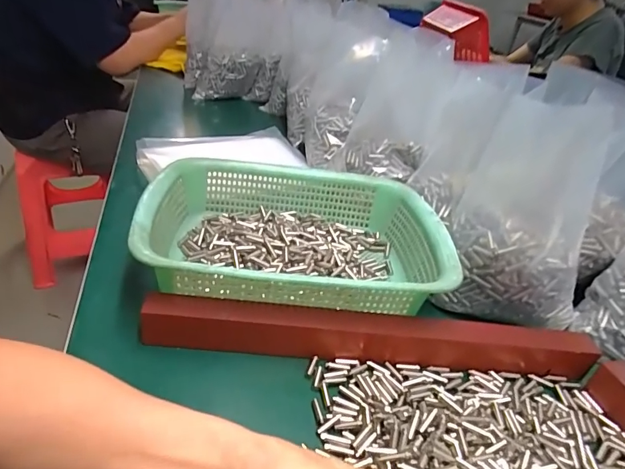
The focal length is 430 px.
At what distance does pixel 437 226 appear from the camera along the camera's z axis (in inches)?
17.55

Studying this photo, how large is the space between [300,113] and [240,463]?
67.9 cm

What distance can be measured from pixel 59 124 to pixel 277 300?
3.337 ft

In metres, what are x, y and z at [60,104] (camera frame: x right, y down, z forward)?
(-0.651, -0.336, 1.066)

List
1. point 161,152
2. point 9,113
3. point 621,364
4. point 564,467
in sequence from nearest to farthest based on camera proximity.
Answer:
point 564,467 < point 621,364 < point 161,152 < point 9,113

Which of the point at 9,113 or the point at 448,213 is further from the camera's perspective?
the point at 9,113

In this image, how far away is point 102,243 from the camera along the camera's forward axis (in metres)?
0.451

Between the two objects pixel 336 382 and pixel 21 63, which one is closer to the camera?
pixel 336 382

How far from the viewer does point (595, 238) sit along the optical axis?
47.0 centimetres

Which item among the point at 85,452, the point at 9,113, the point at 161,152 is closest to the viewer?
the point at 85,452

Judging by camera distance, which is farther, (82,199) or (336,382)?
(82,199)

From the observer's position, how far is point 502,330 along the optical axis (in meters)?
0.399

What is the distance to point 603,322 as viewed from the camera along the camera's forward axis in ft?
1.429

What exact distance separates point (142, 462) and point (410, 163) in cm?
47.9

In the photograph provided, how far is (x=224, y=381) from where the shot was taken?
36.1cm

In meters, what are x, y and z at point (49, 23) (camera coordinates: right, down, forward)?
(-0.593, -0.475, 0.928)

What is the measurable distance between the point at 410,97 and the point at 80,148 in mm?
933

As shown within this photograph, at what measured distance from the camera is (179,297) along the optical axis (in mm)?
354

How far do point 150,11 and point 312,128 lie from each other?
863mm

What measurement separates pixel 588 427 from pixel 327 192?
0.340 metres

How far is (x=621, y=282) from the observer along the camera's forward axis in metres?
0.434

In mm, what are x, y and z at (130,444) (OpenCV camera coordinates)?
(-99, 113, 226)

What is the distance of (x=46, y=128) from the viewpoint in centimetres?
109.2
